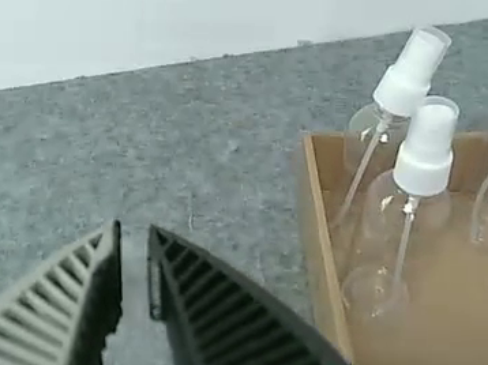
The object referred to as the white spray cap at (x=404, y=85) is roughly five centimetres long.
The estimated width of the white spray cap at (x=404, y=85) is two centimetres.
